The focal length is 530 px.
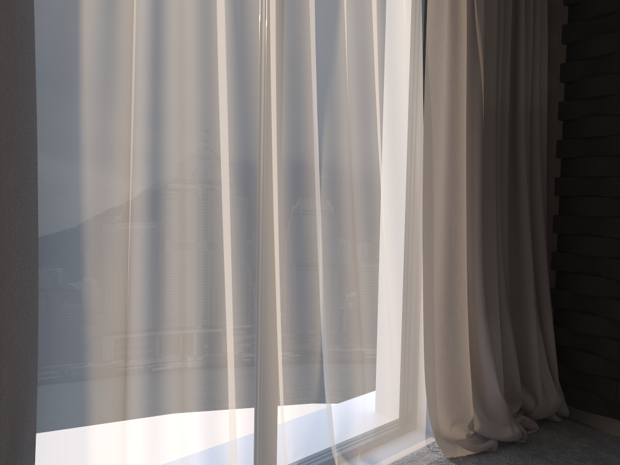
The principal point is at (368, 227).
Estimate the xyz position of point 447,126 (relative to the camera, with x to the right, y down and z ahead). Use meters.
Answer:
(0.35, -0.44, 2.36)

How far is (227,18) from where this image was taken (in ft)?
5.41

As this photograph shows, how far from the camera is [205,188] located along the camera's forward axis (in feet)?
5.11

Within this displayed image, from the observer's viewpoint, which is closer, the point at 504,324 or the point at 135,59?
the point at 135,59

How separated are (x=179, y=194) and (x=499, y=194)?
158cm

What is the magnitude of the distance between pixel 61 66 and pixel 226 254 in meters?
0.64

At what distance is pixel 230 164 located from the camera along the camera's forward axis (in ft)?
5.54

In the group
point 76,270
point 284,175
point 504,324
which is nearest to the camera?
point 76,270

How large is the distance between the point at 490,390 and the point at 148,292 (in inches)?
63.4

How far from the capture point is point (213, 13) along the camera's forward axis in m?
1.52

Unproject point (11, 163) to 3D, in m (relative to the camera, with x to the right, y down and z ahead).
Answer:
(-0.78, -0.14, 1.16)

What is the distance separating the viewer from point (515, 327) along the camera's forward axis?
8.93ft

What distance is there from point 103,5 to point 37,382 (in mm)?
929

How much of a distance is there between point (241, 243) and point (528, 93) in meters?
1.81

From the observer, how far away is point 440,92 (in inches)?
89.6

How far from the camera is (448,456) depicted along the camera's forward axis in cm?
239

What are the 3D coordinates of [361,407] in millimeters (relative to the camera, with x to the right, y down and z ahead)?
(-30, 706, 2082)

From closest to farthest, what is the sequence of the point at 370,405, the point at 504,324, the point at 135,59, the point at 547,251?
the point at 135,59 → the point at 370,405 → the point at 504,324 → the point at 547,251

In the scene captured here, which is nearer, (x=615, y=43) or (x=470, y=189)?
(x=470, y=189)

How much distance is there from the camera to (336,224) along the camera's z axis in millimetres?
1962

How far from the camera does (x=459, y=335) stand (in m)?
2.38

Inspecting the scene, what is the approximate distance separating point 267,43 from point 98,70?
19.8 inches

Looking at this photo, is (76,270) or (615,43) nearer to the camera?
(76,270)
